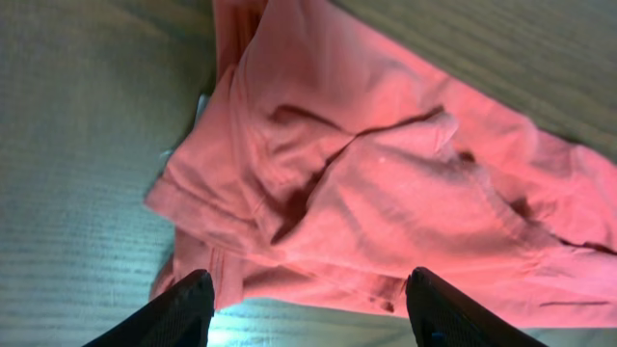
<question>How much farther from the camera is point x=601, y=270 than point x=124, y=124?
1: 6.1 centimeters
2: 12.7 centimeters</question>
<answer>2</answer>
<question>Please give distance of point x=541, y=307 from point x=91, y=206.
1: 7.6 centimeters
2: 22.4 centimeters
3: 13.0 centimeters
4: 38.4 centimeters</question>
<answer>4</answer>
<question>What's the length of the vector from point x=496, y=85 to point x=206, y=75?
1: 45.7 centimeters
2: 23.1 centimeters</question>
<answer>2</answer>
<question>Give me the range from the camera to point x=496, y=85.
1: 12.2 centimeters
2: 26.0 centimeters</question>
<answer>2</answer>
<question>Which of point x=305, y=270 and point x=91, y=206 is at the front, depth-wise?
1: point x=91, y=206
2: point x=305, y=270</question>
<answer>1</answer>
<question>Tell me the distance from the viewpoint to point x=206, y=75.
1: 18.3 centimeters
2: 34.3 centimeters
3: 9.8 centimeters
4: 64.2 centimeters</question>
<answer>1</answer>
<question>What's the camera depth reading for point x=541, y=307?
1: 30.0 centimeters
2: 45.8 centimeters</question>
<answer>1</answer>
